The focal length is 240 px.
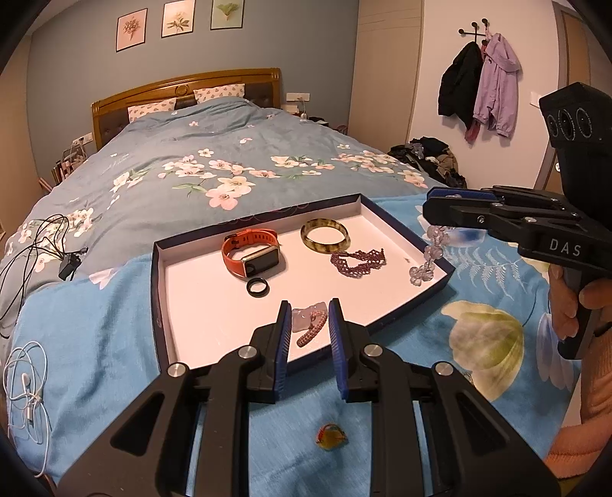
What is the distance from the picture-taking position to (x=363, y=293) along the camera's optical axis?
238mm

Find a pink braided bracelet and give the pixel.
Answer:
[311,332]

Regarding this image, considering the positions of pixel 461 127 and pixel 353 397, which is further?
pixel 461 127

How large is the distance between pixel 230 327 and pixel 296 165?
70.0 cm

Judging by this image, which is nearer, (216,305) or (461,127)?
(216,305)

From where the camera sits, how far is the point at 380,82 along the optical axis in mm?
1797

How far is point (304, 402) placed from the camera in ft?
0.49

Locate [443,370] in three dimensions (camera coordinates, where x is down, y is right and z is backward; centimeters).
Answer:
(4.3, 4.6, -6.3)

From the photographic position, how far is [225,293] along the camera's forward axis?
0.23 metres

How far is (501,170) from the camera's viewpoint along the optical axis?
111.2 cm

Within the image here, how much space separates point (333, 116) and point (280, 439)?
273.9 centimetres

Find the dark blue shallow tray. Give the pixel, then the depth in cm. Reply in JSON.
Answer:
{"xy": [401, 233], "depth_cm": 29.6}

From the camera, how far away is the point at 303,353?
182 mm

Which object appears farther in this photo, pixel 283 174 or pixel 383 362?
pixel 283 174

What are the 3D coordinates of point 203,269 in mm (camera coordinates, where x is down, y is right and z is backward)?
(26, -119, -247)

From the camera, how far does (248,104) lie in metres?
1.58

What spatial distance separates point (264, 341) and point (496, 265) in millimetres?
368

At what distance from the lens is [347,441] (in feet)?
0.41

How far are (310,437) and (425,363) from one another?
118 mm
